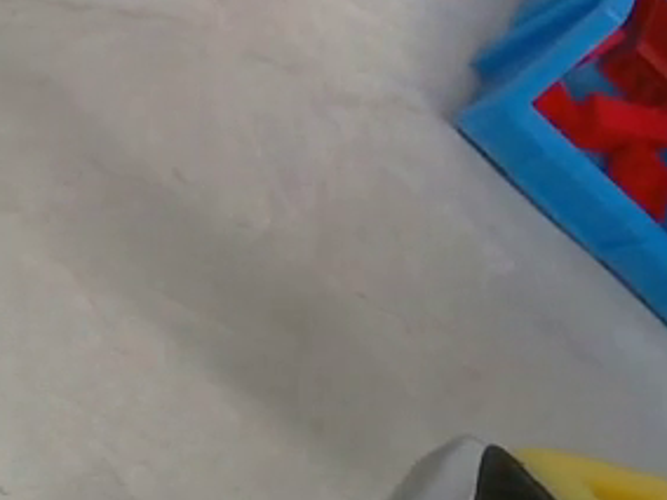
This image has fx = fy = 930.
Q1. How far is pixel (578,280) from pixel (153,449), in cm?
A1. roughly 27.3 cm

Q2. Tell me if pixel (578,280) is nearer to the camera than 90 cm. Yes or no?
A2. yes

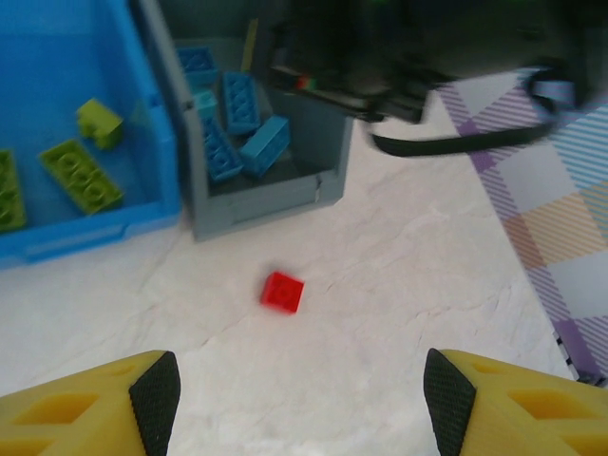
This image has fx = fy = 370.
Q3. How far is pixel (49,208) from pixel (371,440), in cm?
A3. roughly 35.9 cm

Q4. Tell me if pixel (429,335) is nearer to the camera than 70 cm. Yes or no?
A4. yes

